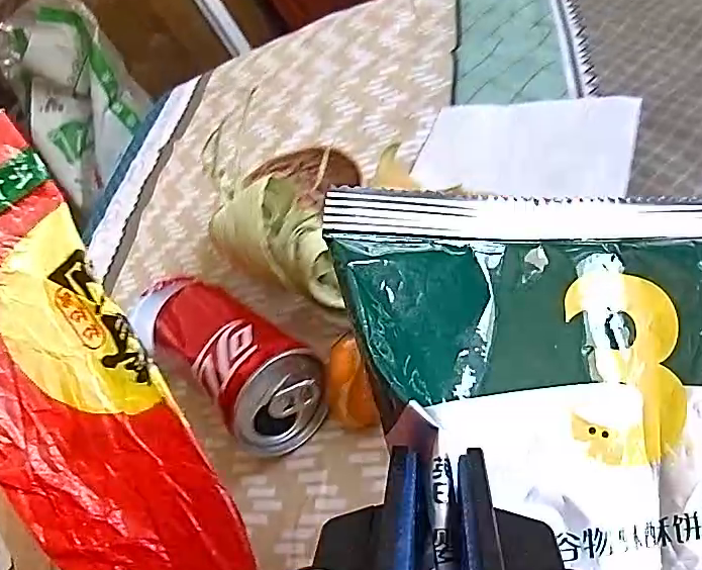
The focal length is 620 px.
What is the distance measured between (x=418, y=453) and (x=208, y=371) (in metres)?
0.186

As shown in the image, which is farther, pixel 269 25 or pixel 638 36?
pixel 269 25

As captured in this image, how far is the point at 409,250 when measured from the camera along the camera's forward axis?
137mm

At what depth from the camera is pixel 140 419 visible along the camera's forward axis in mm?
193

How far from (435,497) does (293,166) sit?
1.099 ft

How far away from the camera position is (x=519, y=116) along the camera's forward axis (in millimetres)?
370

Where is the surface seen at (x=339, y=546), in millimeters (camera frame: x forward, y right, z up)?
(90, -3, -40)

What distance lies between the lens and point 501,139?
1.202 feet

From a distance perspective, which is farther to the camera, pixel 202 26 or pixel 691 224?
pixel 202 26

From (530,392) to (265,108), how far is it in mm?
455

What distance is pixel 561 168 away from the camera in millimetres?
330

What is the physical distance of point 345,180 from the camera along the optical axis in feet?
1.272

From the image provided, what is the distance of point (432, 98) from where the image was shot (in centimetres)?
42.6

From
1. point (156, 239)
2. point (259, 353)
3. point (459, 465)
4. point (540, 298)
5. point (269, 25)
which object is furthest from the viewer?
point (269, 25)

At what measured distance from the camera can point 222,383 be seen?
276 millimetres

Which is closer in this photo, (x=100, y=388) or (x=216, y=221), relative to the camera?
(x=100, y=388)

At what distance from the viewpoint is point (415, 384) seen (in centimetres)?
12.6

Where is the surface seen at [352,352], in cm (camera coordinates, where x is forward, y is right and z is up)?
(28.0, 0.0, -3.0)

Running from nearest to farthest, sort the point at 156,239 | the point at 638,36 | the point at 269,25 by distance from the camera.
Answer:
the point at 638,36, the point at 156,239, the point at 269,25

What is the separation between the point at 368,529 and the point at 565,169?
280mm

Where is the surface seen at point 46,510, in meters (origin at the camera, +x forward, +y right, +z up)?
(0.176, -0.102, -0.071)

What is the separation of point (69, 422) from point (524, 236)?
0.150 meters
